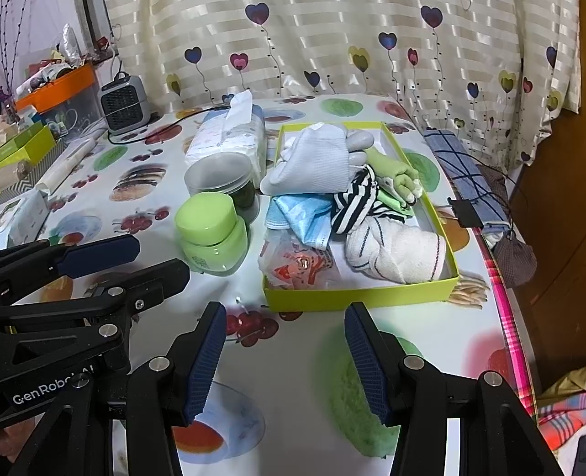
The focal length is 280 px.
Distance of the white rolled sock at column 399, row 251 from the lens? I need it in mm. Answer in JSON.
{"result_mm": 194}
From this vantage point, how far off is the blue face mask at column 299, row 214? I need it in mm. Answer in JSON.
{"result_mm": 215}
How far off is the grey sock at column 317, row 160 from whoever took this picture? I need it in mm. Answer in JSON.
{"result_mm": 193}
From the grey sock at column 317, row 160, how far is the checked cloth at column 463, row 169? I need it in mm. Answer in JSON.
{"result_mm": 614}
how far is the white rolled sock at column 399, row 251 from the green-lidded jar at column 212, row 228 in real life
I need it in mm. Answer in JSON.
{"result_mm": 141}
